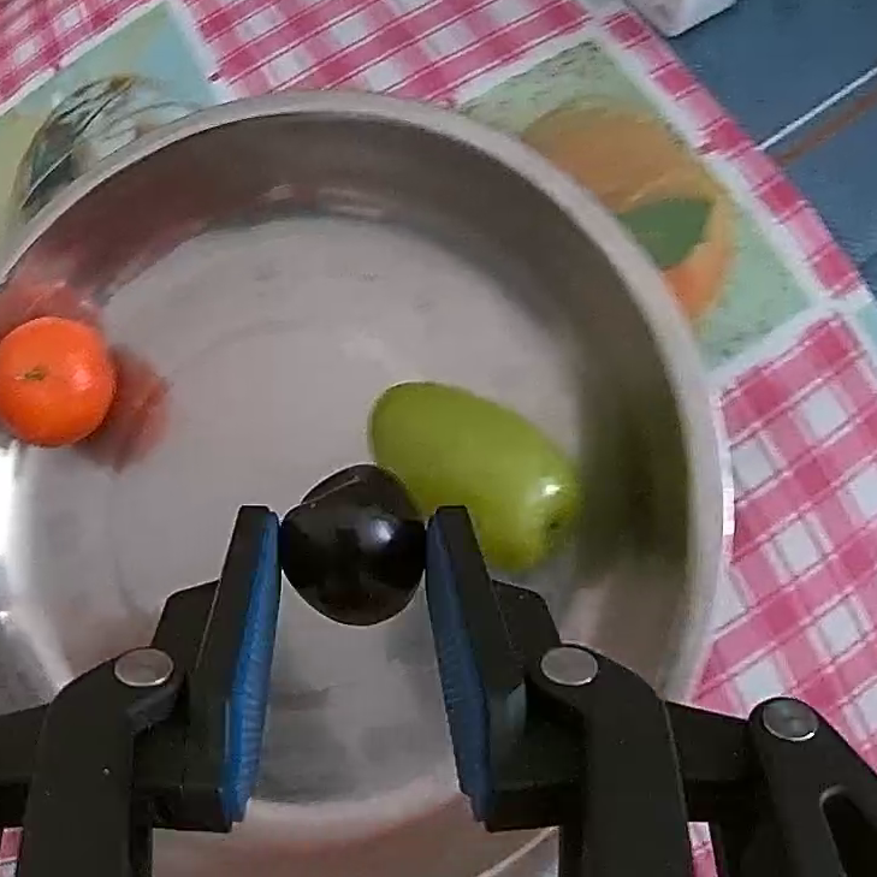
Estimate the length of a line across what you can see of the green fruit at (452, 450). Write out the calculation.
True size ≈ 5.4 cm
Edge pixels: (381, 396), (564, 534)
Size in pixels = √((564 - 381)² + (534 - 396)²) = 229 px
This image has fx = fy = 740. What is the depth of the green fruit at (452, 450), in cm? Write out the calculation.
Depth = focal length × true size / size in pixels = 740 × 5.4 / 229 = 17.4 cm
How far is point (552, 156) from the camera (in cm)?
21.3
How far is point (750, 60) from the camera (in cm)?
20.4
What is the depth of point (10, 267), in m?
0.22
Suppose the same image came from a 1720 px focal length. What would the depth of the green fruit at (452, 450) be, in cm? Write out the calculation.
Depth = focal length × true size / size in pixels = 1720 × 5.4 / 229 = 40.6 cm
